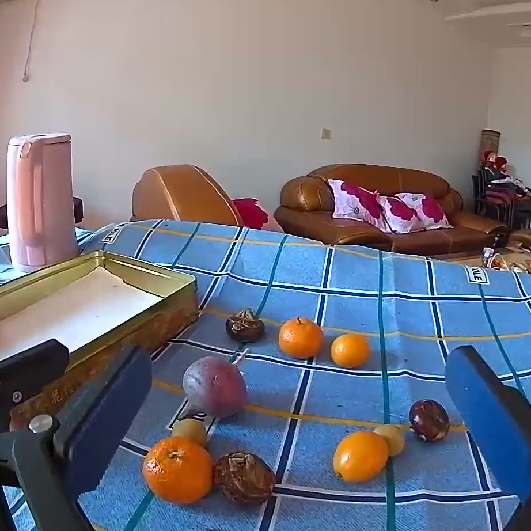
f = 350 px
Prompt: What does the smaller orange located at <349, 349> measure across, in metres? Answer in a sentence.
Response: I'd say 0.040 m.

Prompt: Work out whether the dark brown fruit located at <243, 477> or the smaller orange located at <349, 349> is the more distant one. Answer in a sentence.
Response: The smaller orange is the farther one.

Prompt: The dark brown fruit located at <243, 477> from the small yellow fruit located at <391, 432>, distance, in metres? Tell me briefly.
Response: Roughly 0.113 m in a straight line.

